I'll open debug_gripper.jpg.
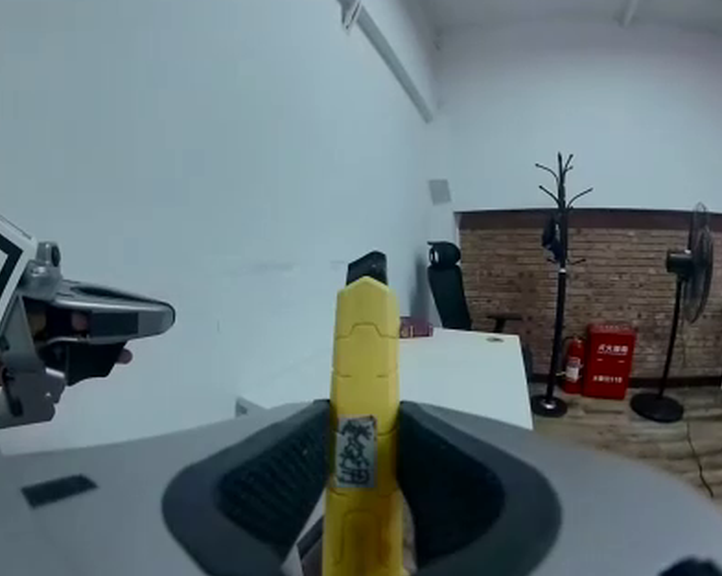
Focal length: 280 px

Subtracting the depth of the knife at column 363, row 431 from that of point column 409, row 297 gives 1.65 m.
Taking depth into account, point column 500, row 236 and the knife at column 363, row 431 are 2.48 m apart.
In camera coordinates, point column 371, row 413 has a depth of 0.11 m.
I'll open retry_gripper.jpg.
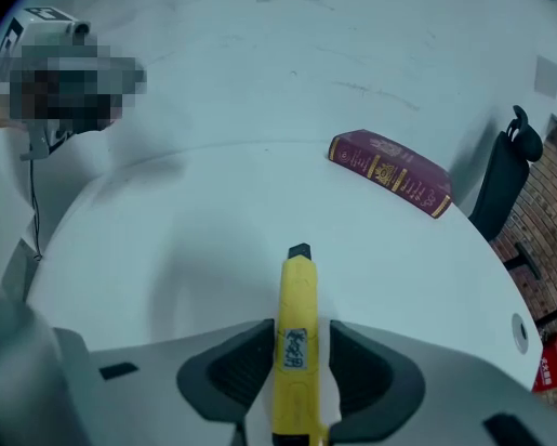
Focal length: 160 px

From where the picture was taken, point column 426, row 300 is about 0.12 m away.
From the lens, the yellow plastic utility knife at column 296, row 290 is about 0.10 m away.
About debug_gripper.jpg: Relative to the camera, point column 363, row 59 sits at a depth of 1.06 m.
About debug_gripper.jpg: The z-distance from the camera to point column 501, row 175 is 2.01 m.
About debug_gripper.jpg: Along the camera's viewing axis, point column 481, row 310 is 2.37 m out.
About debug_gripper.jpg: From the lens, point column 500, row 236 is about 2.22 m away.
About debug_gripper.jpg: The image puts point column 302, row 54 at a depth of 0.71 m.
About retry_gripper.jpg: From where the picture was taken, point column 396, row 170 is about 0.22 m away.
